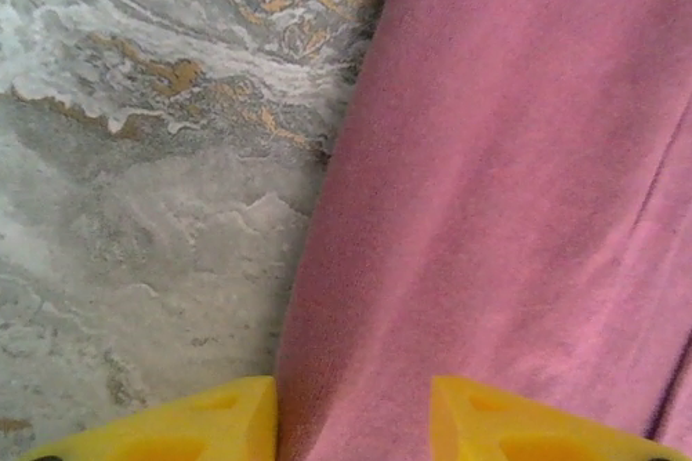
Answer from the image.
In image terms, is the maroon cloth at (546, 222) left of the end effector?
No.

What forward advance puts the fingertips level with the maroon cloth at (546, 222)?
About 0.04 m.

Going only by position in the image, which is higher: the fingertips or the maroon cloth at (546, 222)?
The maroon cloth at (546, 222).

